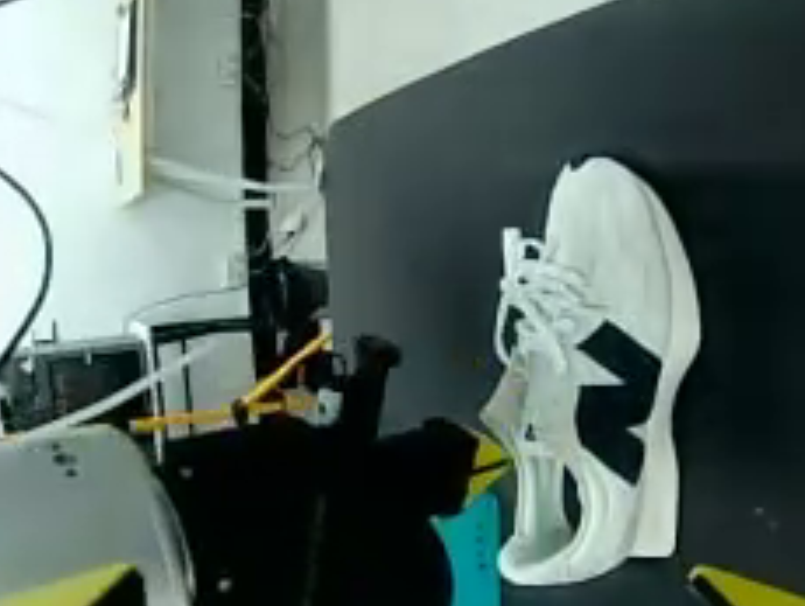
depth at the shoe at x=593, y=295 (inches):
17.9
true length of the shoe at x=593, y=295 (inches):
10.9
